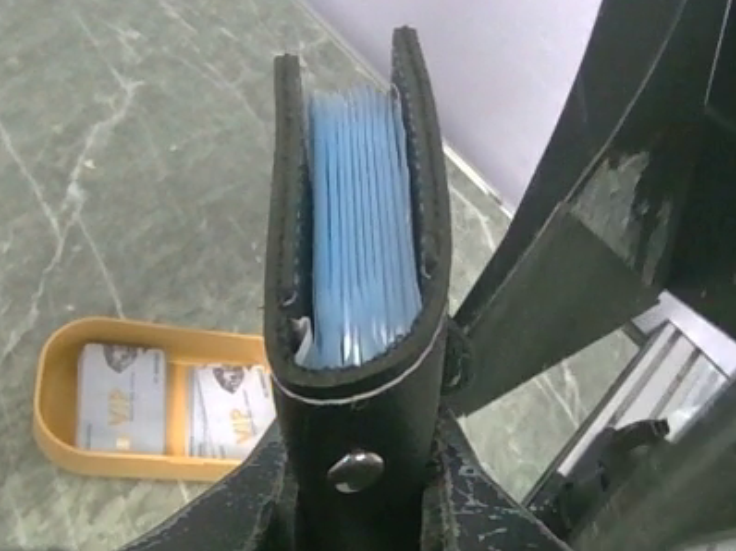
[request] Checking: how far is the white VIP card at column 121, row 370 from my camera right now?
(A) 12 inches (B) 22 inches (C) 7 inches
[reply] (B) 22 inches
[request] is the white VIP card at column 121, row 370 over 5.1 inches wide
(A) Yes (B) No
[reply] (B) No
